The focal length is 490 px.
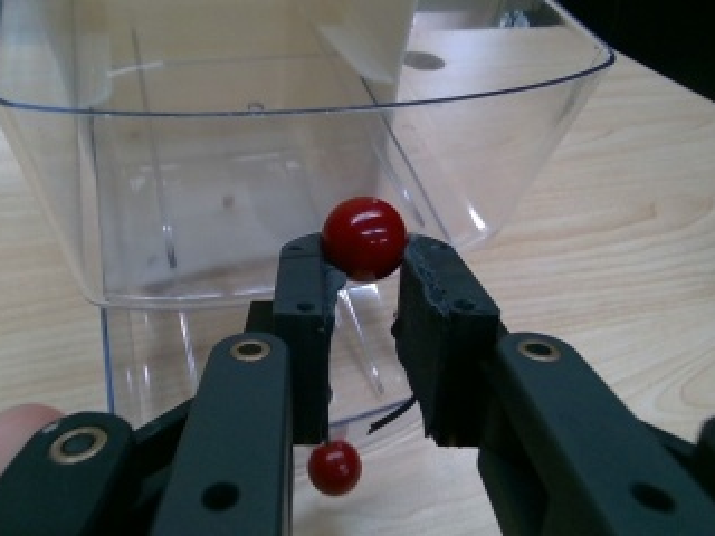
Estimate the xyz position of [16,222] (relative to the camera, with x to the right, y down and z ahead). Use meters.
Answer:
(-0.193, -0.026, 0.258)

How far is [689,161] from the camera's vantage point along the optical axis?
0.408m

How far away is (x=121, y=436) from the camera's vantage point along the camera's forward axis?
0.057 meters

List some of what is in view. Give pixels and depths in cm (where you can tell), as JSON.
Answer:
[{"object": "red ball", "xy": [363, 237], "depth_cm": 10.3}, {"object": "clear plastic bin", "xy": [289, 144]}]

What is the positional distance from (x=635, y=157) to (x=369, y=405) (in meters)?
0.322

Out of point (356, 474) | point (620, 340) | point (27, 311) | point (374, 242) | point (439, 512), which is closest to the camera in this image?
point (374, 242)

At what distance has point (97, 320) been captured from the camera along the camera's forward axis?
0.218 meters

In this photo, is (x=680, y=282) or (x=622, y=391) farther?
(x=680, y=282)

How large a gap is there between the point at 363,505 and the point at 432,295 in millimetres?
124

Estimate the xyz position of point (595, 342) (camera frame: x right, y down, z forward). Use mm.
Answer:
(118, 38, 253)

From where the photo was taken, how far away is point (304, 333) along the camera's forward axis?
7.8 cm

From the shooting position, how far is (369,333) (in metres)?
0.236

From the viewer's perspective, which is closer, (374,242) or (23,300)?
(374,242)

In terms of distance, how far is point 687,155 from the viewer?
416mm

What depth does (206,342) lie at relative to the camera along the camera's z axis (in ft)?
0.717

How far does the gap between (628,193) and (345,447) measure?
1.017 ft

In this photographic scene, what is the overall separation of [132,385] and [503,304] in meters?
0.186

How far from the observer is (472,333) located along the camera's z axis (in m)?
0.080
